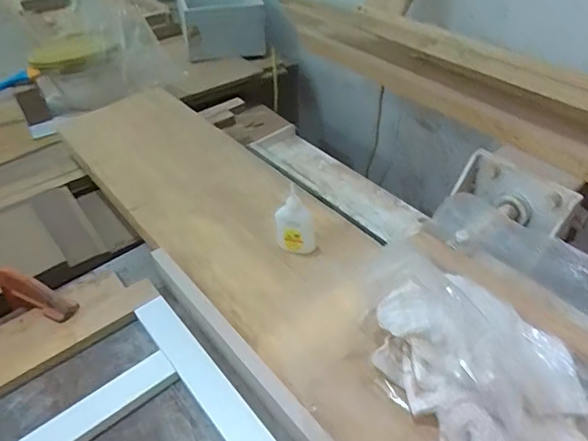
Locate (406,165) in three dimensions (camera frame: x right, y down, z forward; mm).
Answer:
(274, -134, 1196)

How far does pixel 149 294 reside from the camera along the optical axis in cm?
58.7

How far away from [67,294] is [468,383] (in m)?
0.473

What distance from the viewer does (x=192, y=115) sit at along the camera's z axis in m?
1.045

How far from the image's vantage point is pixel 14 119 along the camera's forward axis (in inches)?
41.28

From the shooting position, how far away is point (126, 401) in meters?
0.496

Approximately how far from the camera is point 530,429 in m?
0.398

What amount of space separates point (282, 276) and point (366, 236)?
12.1cm

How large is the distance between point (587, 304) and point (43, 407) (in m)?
0.584

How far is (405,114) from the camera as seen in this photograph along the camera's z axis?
1.054 metres

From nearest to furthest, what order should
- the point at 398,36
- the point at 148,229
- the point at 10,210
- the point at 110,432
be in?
the point at 110,432 < the point at 148,229 < the point at 10,210 < the point at 398,36

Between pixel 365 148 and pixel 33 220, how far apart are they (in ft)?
2.397

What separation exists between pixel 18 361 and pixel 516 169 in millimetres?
662

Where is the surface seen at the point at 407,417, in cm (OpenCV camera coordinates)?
(10.0, 17.5, 43.3)

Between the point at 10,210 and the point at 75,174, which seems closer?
the point at 10,210

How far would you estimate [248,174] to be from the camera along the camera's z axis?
2.485ft

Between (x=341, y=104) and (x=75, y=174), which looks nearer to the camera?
(x=75, y=174)

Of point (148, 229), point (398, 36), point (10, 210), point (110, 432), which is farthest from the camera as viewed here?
point (398, 36)

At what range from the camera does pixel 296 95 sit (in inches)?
50.67

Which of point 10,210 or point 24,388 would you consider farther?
point 10,210

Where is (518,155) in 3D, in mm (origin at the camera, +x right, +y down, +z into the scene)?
(307, -89, 670)

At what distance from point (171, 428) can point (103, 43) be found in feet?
2.527

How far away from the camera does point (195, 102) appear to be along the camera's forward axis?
1.080 meters
